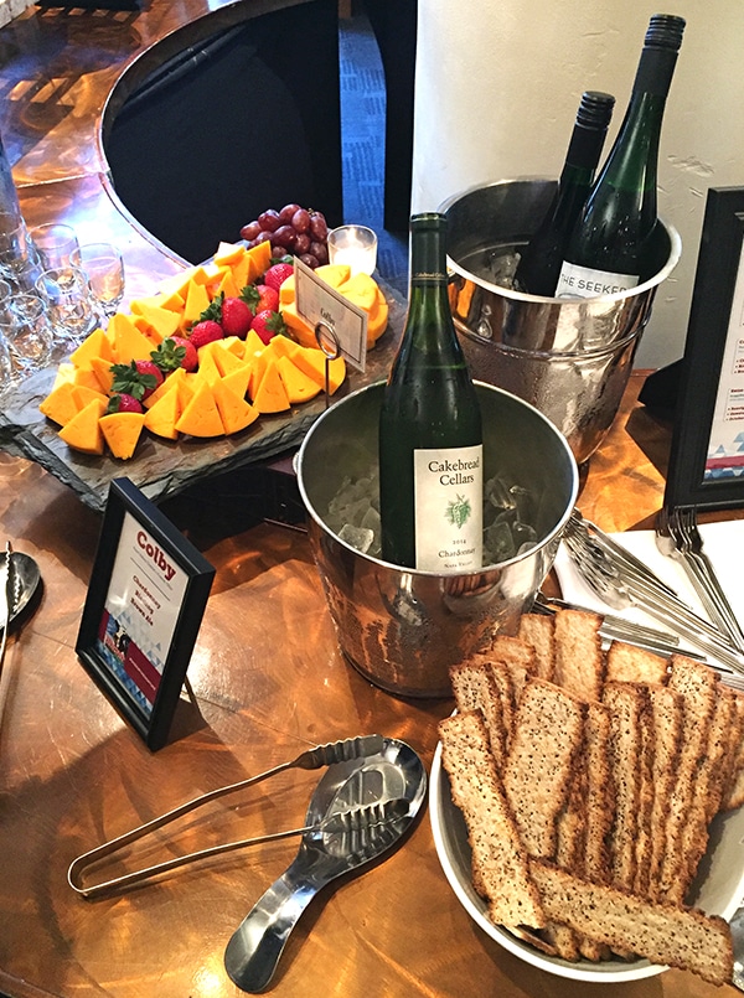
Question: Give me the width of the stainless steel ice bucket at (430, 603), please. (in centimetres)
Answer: Maybe 20.6 centimetres.

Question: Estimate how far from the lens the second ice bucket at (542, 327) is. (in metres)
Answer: Looks like 0.853 metres.

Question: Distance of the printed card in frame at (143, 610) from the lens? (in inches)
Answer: Maybe 30.7 inches.

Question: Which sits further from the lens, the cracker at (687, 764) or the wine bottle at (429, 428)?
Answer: The more distant is the wine bottle.

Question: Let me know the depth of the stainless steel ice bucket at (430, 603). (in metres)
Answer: 0.718 metres or so.

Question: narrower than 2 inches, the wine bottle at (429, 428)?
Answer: no

